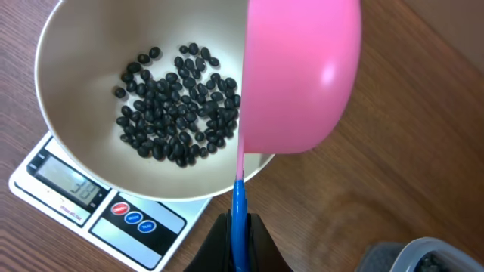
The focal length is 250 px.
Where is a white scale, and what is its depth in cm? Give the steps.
Pixel: (138, 227)
Endpoints: (16, 169), (183, 238)
Size in pixels = sqrt((183 - 16)^2 + (238 - 169)^2) = 181 px
True size: about 15.4 cm
Depth = focal length * true size / size in pixels = 250 * 15.4 / 181 = 21.3 cm
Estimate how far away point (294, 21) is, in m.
0.08
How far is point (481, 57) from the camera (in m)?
0.37
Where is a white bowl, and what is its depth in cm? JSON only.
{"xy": [98, 32], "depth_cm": 18.1}
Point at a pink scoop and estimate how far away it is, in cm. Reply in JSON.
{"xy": [303, 38], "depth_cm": 7.8}
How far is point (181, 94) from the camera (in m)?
0.22
